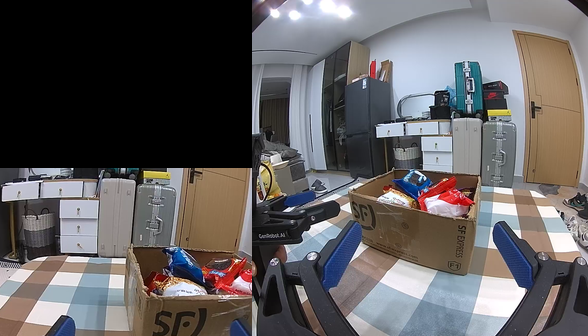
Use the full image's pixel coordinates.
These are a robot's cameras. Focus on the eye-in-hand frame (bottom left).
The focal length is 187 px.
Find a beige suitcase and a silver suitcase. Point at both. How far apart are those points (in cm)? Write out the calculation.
Beige suitcase: pixel (116, 217), depth ≈ 154.5 cm
Silver suitcase: pixel (155, 215), depth ≈ 157.3 cm
Gap in the image plane ≈ 33.7 cm
Depth gap = 157.3 − 154.5 = 2.8 cm
Distance = √(gap in the image plane² + depth gap²) = √(33.7² + 2.8²) = 33.8 cm
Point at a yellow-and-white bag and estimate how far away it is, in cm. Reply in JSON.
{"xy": [183, 287], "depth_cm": 20.7}
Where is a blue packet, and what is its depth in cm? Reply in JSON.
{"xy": [183, 263], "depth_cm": 24.1}
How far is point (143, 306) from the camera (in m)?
0.166
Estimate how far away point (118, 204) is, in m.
1.507
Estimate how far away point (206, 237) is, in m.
2.335
